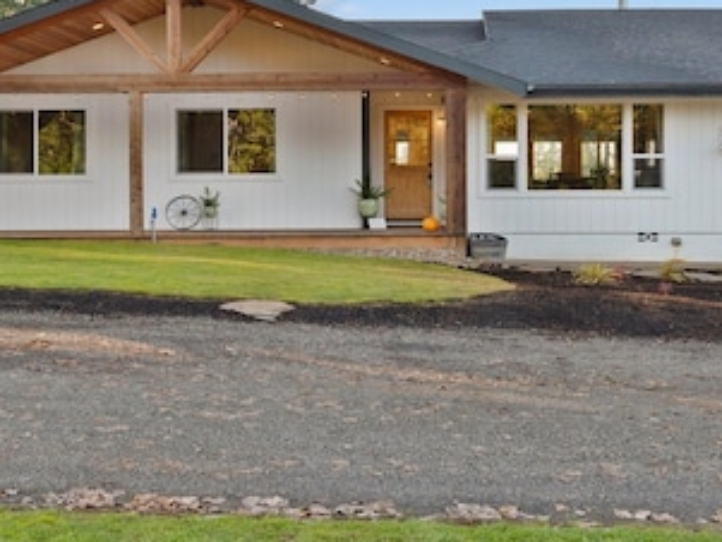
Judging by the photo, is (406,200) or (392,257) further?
(406,200)

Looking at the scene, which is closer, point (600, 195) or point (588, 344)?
point (588, 344)

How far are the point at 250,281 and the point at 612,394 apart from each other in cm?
541

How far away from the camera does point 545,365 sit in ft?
24.7

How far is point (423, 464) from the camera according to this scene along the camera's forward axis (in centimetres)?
494

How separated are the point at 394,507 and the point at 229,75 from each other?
10702mm

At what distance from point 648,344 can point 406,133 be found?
876cm

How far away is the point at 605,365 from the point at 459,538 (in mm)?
4086

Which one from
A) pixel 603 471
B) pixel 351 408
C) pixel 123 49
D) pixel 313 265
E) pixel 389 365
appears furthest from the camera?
pixel 123 49

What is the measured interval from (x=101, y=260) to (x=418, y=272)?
13.6ft

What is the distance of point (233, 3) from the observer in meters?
13.7

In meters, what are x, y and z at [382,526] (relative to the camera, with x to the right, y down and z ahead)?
(0.10, 1.07, 3.98)

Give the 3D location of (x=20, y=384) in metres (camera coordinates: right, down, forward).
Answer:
(-2.28, 0.75, 6.46)

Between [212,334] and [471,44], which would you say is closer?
[212,334]

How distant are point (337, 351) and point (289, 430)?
2331 millimetres

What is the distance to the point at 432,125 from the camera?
16.3m

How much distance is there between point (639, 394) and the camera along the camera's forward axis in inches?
259

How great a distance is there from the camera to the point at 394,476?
15.6ft

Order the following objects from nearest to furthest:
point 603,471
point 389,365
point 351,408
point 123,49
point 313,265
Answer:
point 603,471 < point 351,408 < point 389,365 < point 313,265 < point 123,49

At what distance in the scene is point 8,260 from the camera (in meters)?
12.0

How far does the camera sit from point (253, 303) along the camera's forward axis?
9795 mm

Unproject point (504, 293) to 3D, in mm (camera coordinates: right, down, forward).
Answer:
(1720, 263, 10950)

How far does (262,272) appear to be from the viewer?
1166cm
